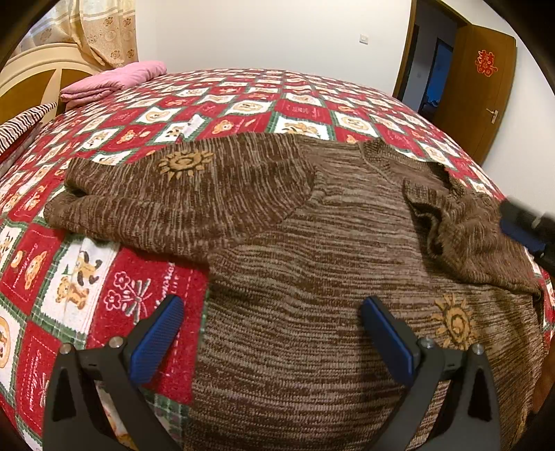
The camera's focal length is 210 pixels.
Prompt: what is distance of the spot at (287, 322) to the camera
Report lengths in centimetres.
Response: 9 cm

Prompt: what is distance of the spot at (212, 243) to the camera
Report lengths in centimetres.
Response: 12 cm

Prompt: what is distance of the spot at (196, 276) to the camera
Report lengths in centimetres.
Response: 11 cm

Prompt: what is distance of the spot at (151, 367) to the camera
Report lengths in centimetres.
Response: 6 cm

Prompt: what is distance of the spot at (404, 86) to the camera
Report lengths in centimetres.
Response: 239 cm

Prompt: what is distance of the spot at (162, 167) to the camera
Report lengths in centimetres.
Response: 17 cm

